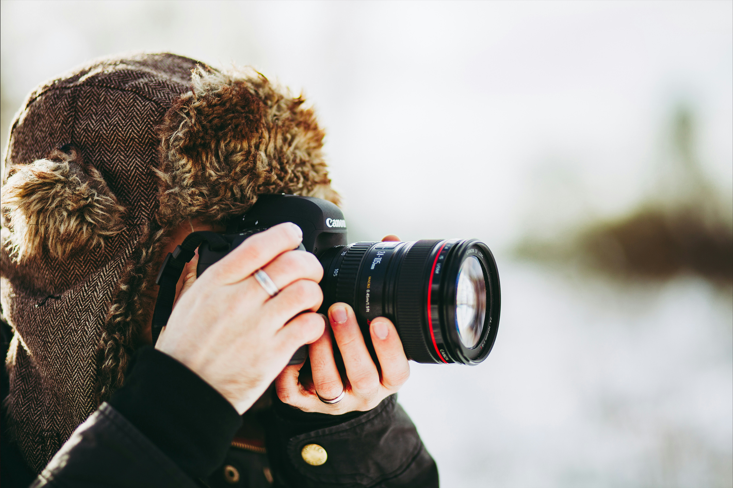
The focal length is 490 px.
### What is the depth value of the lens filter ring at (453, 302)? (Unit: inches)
12.3 inches

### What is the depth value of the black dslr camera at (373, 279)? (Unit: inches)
13.2 inches

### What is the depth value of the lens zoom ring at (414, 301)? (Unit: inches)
12.6 inches

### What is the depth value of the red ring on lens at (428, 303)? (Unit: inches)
12.5 inches

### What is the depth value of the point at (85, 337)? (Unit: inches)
13.6 inches

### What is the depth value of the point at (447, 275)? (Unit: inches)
12.4 inches

